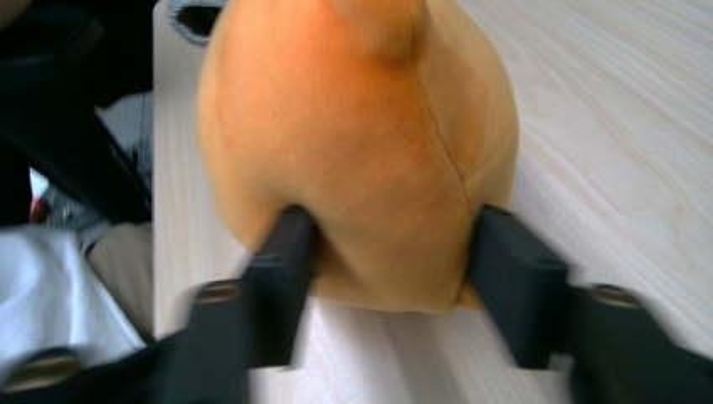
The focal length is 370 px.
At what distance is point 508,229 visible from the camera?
8.1cm

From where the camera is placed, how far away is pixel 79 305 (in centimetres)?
26.2

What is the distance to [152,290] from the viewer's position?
296 mm

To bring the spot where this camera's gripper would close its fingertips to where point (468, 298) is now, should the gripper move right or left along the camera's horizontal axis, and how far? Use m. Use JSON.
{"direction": "right", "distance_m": 0.022}

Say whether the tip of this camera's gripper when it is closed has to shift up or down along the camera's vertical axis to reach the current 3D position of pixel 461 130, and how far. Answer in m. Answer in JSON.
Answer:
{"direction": "up", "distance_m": 0.023}

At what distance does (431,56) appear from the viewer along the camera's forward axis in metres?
0.076

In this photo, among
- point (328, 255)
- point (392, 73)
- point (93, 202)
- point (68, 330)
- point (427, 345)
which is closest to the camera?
point (392, 73)

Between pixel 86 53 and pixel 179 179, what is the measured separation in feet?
0.579

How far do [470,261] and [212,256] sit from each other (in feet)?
0.512

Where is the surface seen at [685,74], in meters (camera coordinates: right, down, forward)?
(0.184, -0.071, 0.204)

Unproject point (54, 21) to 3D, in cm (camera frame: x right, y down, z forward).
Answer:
(-26.2, -15.7, 31.6)

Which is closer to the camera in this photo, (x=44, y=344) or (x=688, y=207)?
(x=688, y=207)

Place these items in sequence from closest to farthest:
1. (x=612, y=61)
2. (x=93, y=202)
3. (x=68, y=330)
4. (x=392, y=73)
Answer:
(x=392, y=73), (x=612, y=61), (x=68, y=330), (x=93, y=202)

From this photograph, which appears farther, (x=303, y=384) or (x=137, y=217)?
(x=137, y=217)

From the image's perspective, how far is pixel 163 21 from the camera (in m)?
0.397

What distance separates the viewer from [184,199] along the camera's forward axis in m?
0.234

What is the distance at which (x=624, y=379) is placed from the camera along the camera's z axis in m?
0.050

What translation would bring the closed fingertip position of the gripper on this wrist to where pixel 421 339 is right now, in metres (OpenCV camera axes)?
(0.019, 0.052, 0.043)

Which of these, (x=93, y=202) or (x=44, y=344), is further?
(x=93, y=202)

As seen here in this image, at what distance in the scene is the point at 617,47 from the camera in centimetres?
22.7

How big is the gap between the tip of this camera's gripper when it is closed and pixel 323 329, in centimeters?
7.9

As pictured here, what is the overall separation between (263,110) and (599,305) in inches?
2.90

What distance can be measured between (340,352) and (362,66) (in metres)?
0.128

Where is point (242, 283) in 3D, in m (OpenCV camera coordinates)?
(-0.021, 0.015, 0.068)

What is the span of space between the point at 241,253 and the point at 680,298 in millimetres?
199

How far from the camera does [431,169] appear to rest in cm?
8.0

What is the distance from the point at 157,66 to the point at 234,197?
0.317m
